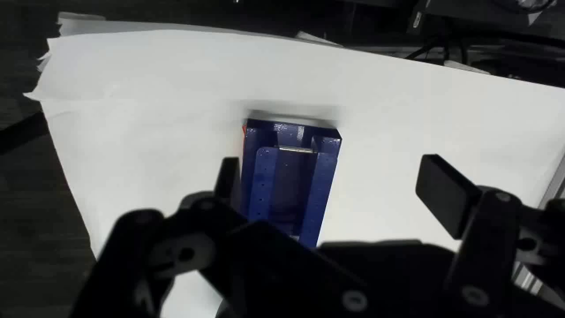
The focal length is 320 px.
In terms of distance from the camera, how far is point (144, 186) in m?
0.497

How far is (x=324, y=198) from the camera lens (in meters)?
0.460

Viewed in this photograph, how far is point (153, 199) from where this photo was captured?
0.505m

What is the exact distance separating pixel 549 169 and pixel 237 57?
0.501m

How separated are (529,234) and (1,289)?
7.652ft

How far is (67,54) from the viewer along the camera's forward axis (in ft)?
1.368

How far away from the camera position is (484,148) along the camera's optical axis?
484 mm

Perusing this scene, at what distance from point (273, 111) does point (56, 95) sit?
0.960ft

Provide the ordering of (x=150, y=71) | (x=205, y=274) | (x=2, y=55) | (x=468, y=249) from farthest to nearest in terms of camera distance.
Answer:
(x=2, y=55)
(x=150, y=71)
(x=205, y=274)
(x=468, y=249)

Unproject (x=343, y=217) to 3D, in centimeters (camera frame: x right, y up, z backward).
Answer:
(9.5, -9.2, -52.5)

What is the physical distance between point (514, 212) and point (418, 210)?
43.7cm

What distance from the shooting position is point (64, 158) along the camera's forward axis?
479mm

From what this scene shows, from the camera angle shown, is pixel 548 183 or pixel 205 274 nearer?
pixel 205 274

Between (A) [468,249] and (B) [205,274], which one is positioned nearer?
(A) [468,249]

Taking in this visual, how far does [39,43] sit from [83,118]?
102.6 cm

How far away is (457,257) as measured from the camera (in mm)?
79

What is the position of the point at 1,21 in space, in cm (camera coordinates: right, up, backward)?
(-100.5, 49.4, -115.3)

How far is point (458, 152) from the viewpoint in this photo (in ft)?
1.587

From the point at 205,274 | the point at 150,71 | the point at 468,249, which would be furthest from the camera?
the point at 150,71

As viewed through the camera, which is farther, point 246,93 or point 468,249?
point 246,93

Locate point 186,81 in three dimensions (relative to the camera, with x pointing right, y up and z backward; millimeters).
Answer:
(-131, 106, -435)

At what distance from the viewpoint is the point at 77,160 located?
0.481m

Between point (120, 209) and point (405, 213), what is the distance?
45.5 cm
